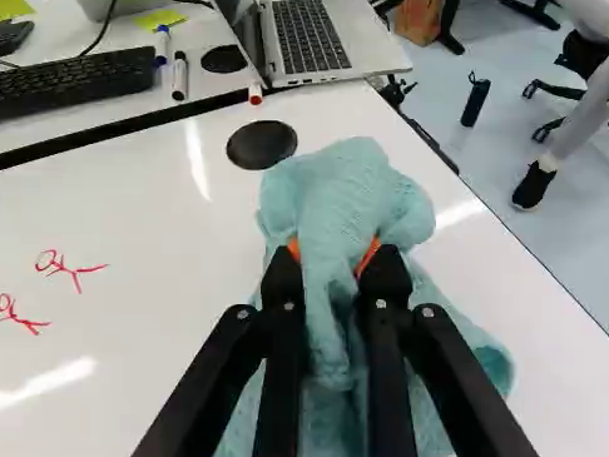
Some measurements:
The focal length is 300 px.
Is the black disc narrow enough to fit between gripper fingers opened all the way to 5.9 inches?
yes

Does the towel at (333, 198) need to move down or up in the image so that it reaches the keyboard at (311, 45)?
up

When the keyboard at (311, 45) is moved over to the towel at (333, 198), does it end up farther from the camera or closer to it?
closer

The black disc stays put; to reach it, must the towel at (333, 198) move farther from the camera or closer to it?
farther

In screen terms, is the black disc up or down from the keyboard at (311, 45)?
down

